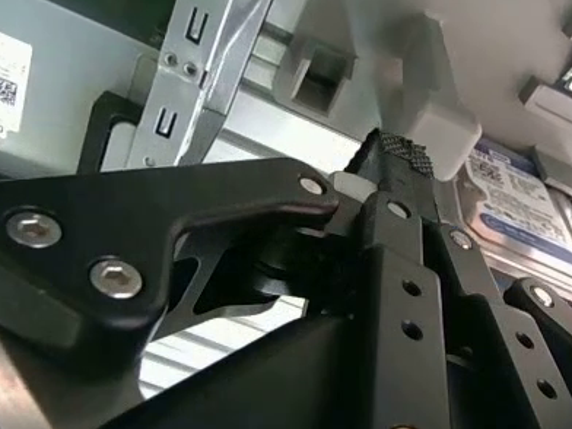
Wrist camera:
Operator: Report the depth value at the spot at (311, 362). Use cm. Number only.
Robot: 8.0
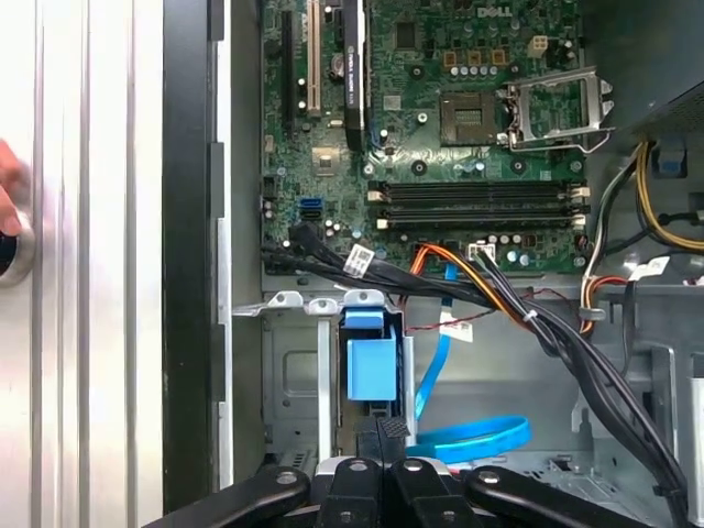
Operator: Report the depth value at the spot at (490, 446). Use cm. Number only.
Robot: 19.3
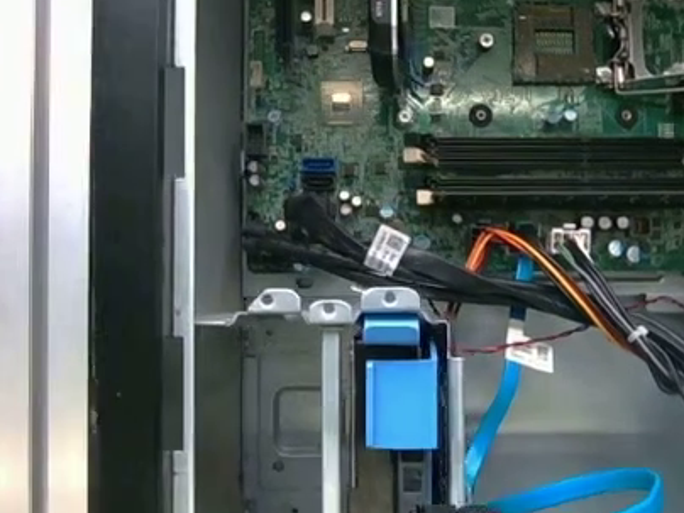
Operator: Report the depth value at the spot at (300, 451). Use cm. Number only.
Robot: 35.2
